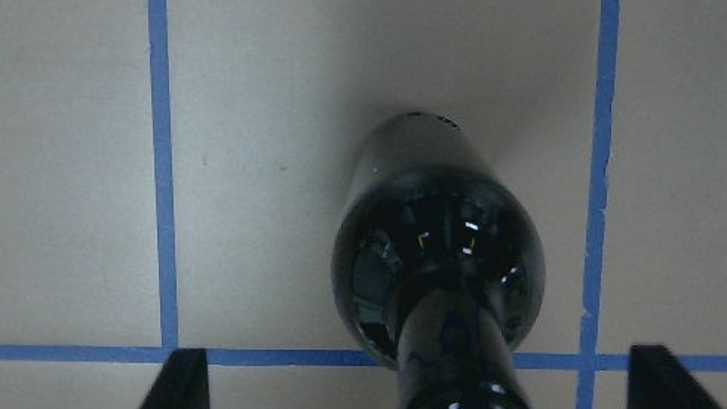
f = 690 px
Is the bottle at pixel [436, 255] inside 80 mm of the manipulator's finger tips? Answer: yes
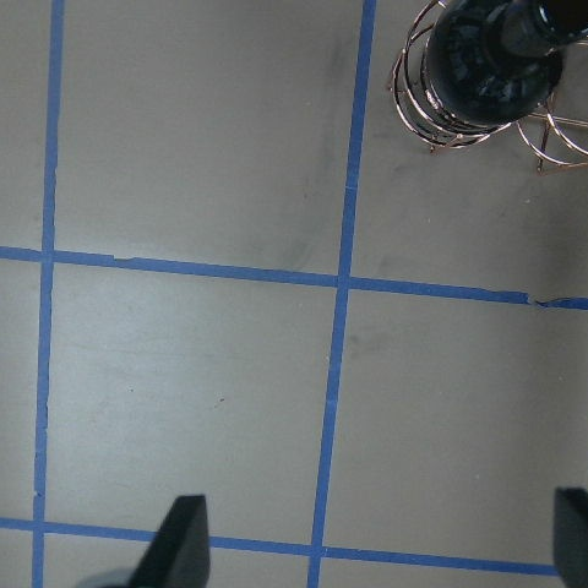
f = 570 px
Is the bottle at pixel [494, 55] inside 400 mm of the manipulator's finger tips? Answer: yes
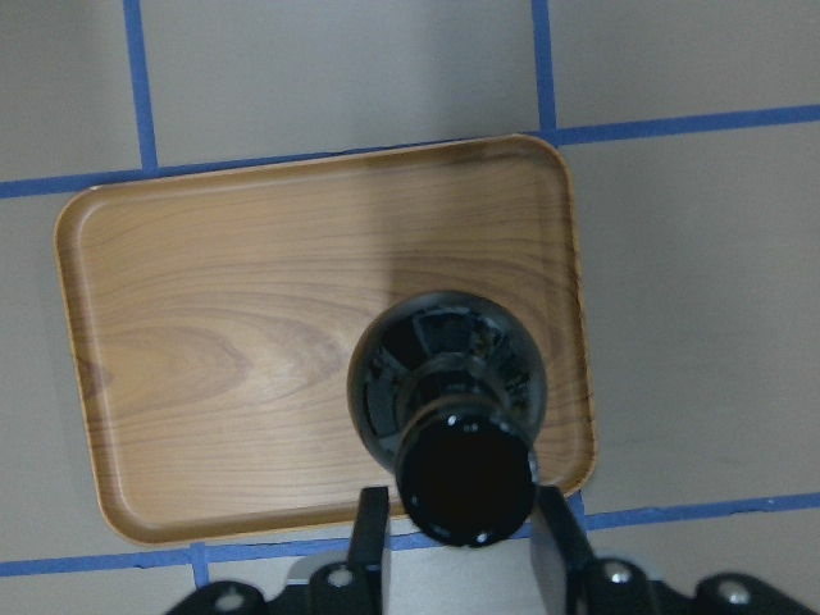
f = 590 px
Is the wooden tray at pixel [223, 291] inside 500 mm of the manipulator's finger tips? Answer: yes
